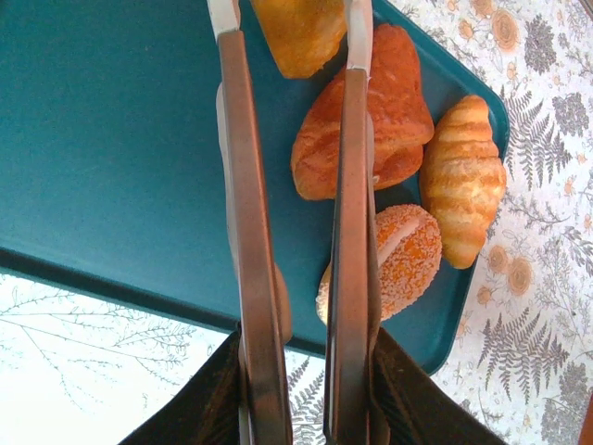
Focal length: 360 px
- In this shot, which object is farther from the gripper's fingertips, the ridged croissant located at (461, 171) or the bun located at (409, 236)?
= ridged croissant
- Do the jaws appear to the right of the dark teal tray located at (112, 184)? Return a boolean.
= True
